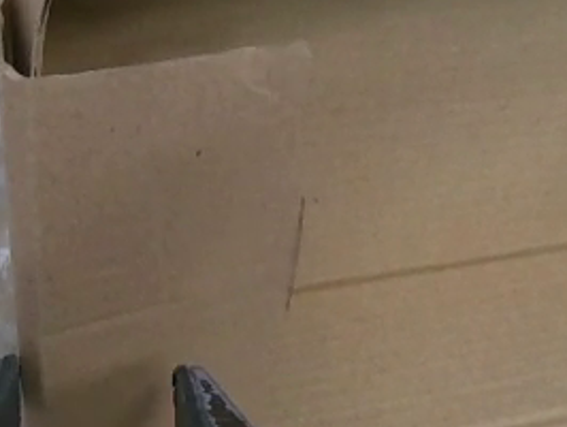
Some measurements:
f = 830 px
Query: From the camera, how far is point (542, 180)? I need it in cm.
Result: 22.8 cm
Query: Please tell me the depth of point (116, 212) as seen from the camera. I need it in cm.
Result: 13.2 cm
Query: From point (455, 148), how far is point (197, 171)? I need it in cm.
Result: 9.0 cm
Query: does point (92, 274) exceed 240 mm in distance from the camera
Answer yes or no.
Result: no
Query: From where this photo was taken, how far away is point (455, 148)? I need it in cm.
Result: 20.7 cm
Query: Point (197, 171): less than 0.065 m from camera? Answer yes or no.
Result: no
